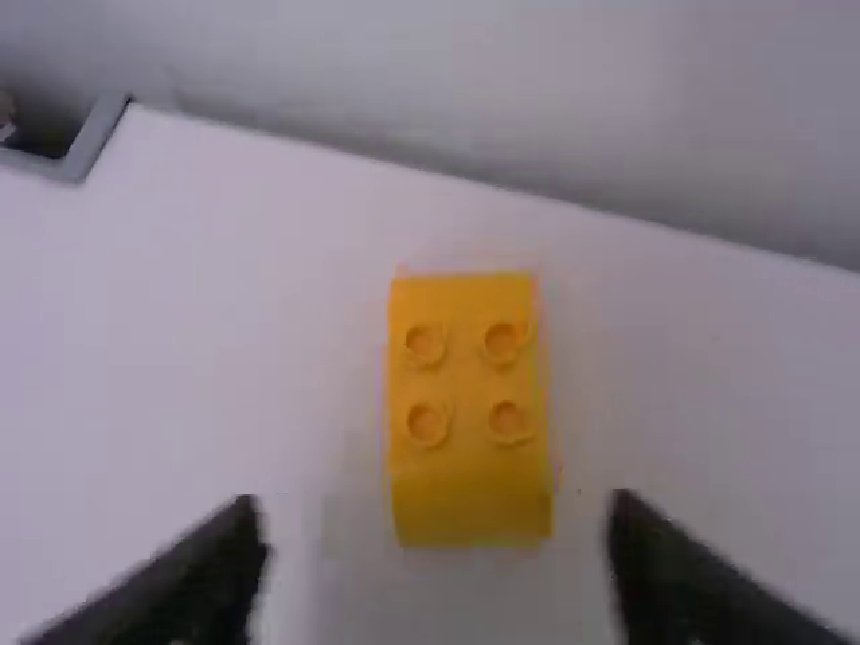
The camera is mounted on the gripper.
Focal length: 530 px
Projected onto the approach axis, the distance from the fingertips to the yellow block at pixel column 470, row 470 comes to 10 millimetres.
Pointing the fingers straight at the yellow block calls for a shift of 7 millimetres to the right and 3 millimetres up.
